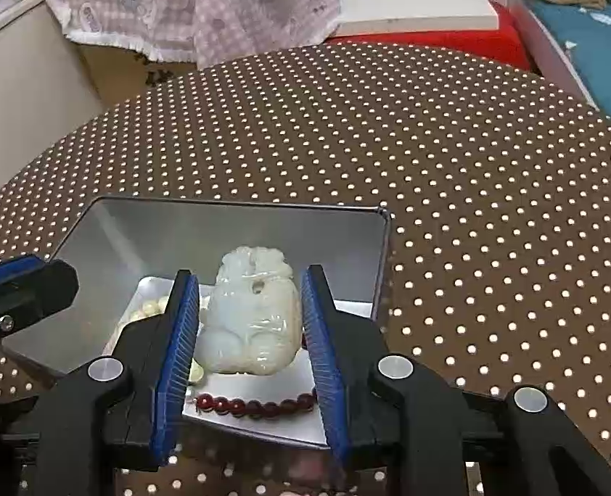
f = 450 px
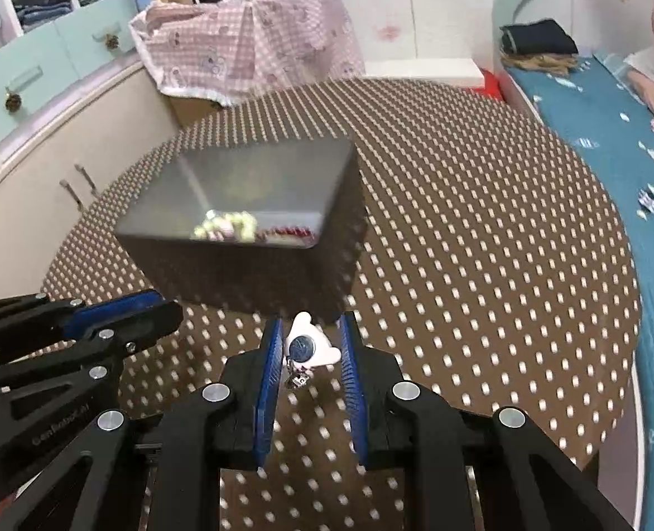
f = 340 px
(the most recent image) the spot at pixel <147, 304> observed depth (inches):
6.5
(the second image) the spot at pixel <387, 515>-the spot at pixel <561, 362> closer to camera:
spot at pixel <387, 515>
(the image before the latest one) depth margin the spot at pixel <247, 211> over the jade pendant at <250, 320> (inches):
2.7
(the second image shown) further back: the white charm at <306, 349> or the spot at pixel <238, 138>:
spot at pixel <238, 138>
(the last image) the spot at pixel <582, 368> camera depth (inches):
5.7
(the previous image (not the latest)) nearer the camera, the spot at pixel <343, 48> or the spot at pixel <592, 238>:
spot at pixel <592, 238>
